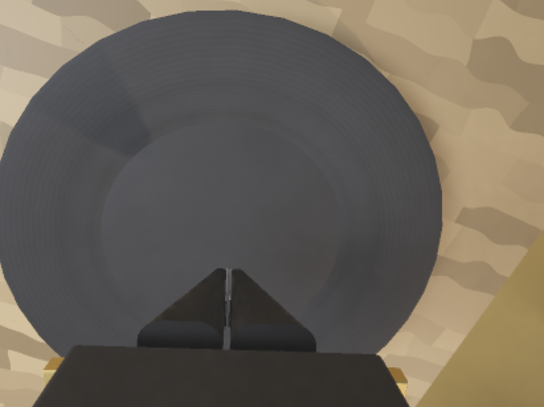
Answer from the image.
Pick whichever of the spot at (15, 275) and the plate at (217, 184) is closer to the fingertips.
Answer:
the plate
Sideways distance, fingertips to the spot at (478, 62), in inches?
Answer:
right by 5.4 inches
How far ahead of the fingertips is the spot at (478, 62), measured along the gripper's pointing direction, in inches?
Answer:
around 1.6 inches
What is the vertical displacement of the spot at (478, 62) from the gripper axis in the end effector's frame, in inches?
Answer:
up by 4.3 inches
